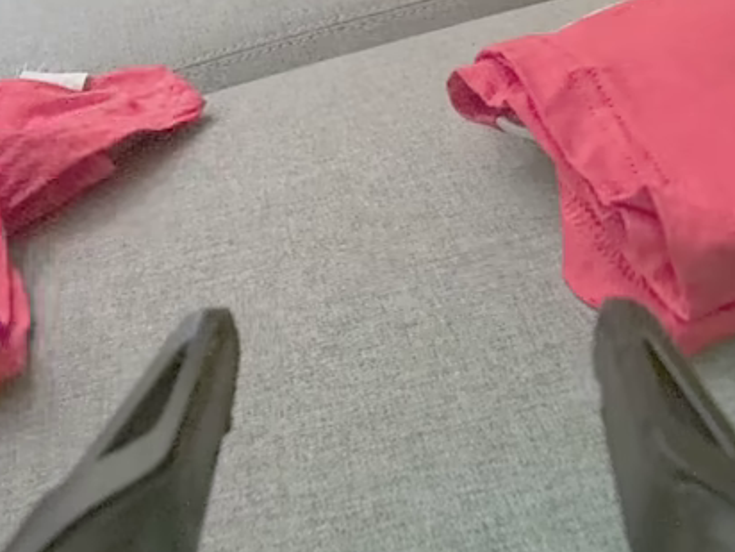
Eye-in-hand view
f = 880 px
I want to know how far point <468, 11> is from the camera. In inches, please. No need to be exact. 22 in.
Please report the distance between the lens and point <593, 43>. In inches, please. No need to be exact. Estimated at 9 in.
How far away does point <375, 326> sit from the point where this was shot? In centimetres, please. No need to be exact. Looks like 22 cm.
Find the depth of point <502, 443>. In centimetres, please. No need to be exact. I'd say 18 cm.
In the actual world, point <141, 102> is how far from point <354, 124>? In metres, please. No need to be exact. Estimated: 0.09 m.
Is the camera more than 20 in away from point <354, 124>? No
